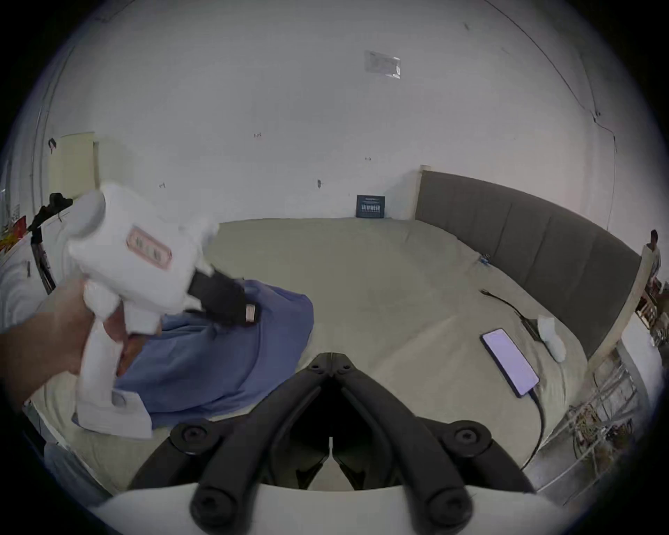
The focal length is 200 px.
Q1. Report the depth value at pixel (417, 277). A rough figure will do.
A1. That's 51 cm.

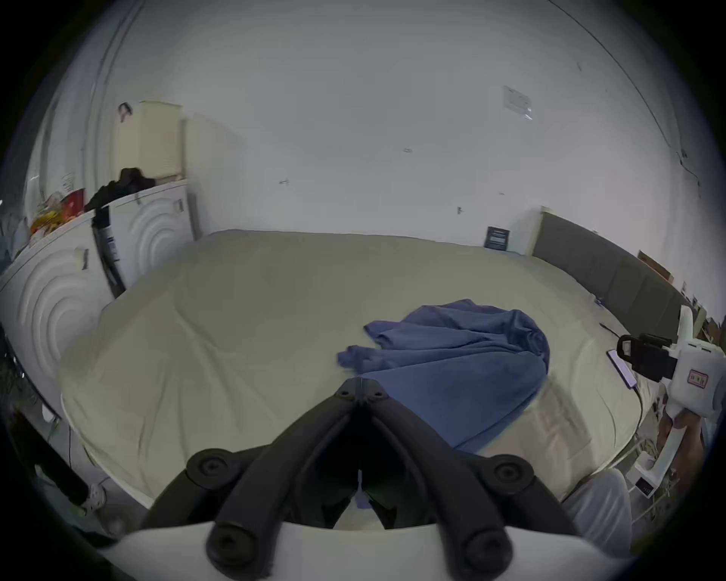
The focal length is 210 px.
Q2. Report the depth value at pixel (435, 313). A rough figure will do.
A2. That's 47 cm.

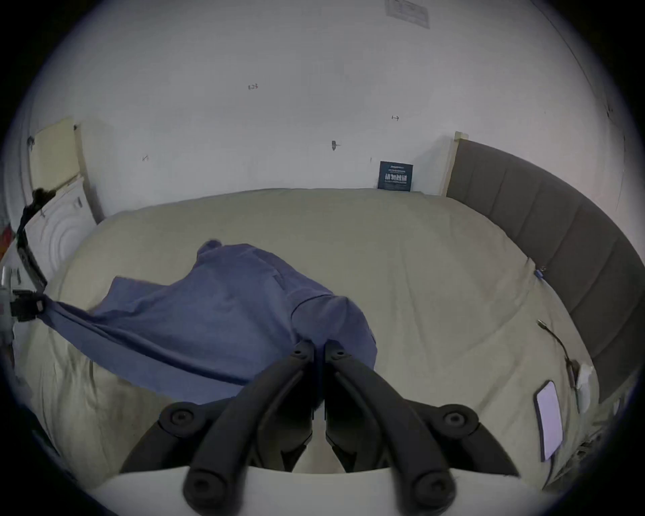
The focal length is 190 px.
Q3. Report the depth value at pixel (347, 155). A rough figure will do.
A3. That's 77 cm.

